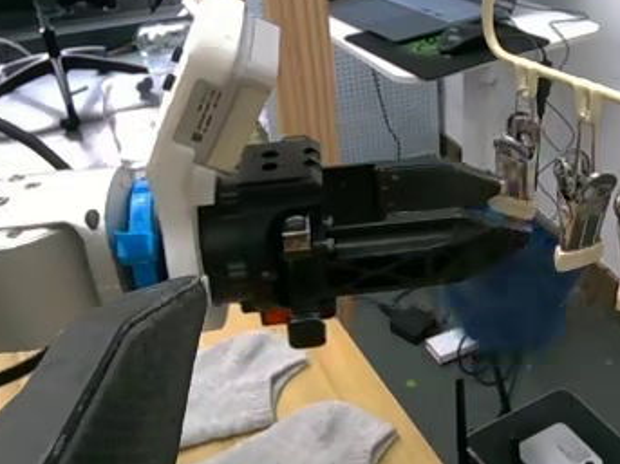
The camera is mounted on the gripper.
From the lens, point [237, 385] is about 50.1 centimetres away.
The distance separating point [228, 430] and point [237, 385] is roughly 3.5 centimetres.
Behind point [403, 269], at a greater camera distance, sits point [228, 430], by 23.9 centimetres.
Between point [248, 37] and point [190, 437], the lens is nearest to point [248, 37].
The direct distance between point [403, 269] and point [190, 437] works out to 29.1 centimetres.
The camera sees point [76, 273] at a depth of 24.3 centimetres.
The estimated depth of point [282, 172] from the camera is 23.7 centimetres.
